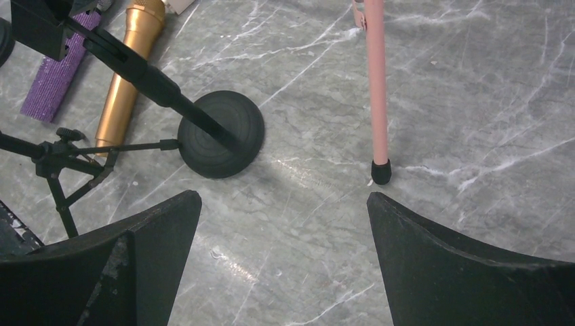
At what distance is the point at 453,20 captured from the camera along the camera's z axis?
1.092 ft

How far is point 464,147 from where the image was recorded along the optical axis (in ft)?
0.97

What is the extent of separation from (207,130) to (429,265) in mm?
288

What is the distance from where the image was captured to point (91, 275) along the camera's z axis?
72 millimetres

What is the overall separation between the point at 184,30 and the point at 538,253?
1.612ft

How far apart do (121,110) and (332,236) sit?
0.31 meters

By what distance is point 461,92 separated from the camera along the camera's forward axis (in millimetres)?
311

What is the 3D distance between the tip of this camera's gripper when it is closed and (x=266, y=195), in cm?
18.5

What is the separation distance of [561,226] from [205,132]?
14.52 inches

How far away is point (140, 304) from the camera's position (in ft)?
0.31

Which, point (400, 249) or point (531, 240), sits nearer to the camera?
point (400, 249)

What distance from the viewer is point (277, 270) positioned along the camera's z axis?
30.8cm

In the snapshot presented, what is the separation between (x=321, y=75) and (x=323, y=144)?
0.09 metres

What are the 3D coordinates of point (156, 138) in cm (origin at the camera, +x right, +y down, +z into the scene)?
(-17.9, -3.0, 38.6)

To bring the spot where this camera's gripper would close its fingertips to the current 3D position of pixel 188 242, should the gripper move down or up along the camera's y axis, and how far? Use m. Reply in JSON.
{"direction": "down", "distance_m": 0.019}

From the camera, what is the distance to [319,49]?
1.192 feet

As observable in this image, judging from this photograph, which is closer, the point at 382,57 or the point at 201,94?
the point at 382,57

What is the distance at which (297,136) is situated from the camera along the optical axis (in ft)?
1.12

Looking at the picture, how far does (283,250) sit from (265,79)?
0.21 metres

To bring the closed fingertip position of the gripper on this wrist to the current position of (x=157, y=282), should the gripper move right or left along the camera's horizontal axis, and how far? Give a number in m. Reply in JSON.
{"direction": "left", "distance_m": 0.043}

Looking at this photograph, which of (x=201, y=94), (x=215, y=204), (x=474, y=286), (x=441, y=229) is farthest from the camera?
(x=201, y=94)

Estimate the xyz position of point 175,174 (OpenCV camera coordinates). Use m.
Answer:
(-0.146, 0.015, 0.366)

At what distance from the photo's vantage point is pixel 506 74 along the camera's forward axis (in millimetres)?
305

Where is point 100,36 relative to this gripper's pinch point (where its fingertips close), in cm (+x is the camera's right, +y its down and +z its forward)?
(-11.8, -10.0, 3.9)

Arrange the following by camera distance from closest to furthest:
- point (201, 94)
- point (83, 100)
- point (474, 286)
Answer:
point (474, 286) < point (201, 94) < point (83, 100)

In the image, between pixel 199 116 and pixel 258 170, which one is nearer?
pixel 199 116

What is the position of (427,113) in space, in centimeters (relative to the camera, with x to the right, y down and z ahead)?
(14.4, -5.2, 31.3)
